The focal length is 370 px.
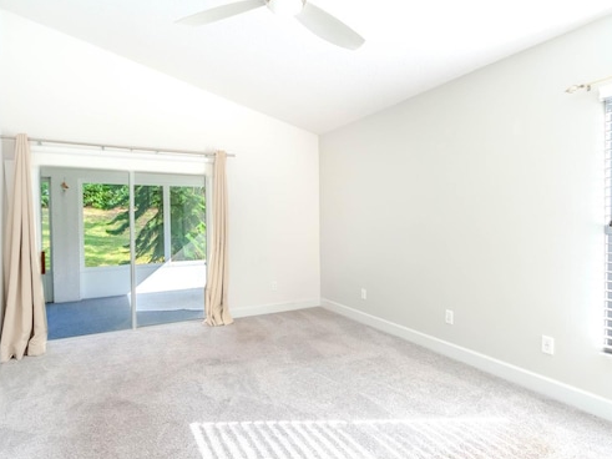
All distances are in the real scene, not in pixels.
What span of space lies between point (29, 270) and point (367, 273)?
11.6ft

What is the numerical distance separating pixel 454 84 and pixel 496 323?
2.10 metres

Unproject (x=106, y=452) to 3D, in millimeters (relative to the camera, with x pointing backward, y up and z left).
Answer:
(-2064, -1230, 1105)

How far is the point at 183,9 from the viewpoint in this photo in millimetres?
2938

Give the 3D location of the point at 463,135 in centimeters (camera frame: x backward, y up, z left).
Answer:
(-320, 83, -138)

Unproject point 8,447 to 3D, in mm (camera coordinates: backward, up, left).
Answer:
(-2118, -1234, 1693)

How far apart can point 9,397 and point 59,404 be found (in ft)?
1.50

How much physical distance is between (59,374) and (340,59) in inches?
142

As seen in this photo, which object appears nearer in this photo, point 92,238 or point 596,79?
point 596,79

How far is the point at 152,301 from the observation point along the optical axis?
14.8 ft

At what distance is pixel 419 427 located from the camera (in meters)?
2.28

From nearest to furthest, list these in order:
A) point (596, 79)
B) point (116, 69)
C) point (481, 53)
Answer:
point (596, 79)
point (481, 53)
point (116, 69)

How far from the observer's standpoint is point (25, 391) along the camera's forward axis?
9.25ft

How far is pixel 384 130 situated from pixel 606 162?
2175mm

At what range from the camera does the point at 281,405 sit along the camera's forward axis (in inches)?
101

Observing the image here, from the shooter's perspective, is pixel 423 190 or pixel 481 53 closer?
pixel 481 53

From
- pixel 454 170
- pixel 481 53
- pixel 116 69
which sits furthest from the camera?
pixel 116 69

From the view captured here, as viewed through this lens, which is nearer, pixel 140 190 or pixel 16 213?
pixel 16 213

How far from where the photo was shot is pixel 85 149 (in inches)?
157

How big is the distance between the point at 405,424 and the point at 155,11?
12.0ft

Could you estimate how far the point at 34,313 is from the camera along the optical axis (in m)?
3.64

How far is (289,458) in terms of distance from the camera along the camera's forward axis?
2001mm

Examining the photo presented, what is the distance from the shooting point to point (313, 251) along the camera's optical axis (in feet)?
17.6
